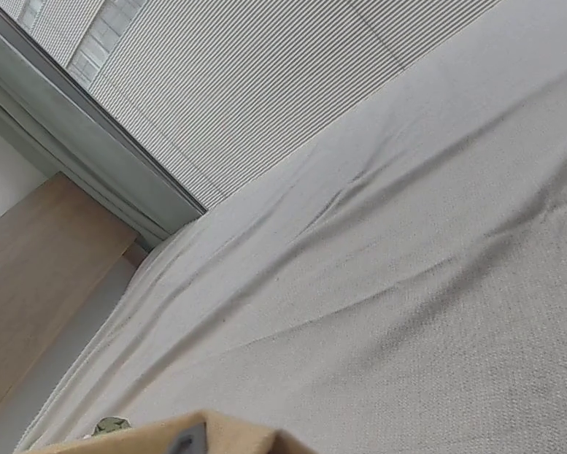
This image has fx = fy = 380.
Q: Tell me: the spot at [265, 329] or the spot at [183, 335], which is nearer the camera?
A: spot at [265, 329]
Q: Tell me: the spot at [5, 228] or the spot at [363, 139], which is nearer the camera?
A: spot at [363, 139]
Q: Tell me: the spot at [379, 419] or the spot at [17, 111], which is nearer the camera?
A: spot at [379, 419]
